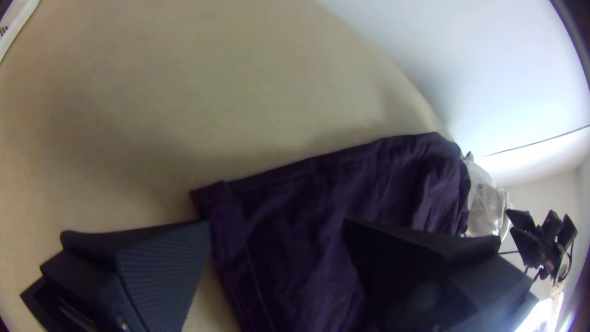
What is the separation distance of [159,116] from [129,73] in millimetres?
43

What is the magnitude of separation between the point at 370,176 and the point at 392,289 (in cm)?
15.0

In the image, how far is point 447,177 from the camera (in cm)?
27.5

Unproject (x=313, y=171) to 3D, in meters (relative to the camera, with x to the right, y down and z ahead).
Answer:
(0.026, 0.001, 0.165)

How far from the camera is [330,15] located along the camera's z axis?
0.798 ft

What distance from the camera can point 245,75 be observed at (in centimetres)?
15.4

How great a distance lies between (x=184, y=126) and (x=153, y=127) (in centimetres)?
2.1

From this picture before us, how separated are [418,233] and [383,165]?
16.4 centimetres

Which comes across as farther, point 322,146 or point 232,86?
point 322,146

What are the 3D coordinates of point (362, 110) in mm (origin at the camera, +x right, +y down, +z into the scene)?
(96, -69, 225)

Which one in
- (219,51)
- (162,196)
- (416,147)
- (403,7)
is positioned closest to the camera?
(162,196)

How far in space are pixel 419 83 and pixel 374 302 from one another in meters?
0.636

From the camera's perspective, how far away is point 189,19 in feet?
0.441

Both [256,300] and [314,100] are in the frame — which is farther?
[314,100]

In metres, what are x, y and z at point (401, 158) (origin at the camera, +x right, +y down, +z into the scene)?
(0.150, -0.015, 0.233)

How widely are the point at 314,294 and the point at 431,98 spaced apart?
0.686m

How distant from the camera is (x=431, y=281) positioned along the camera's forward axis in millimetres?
46

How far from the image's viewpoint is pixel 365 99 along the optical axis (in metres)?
0.235

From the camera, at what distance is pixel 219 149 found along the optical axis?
135 mm

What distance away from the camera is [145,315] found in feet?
0.147

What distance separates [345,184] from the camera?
0.585 feet

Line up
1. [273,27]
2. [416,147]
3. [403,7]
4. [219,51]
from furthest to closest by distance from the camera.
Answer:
1. [403,7]
2. [416,147]
3. [273,27]
4. [219,51]

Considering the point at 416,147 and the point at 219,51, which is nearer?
the point at 219,51
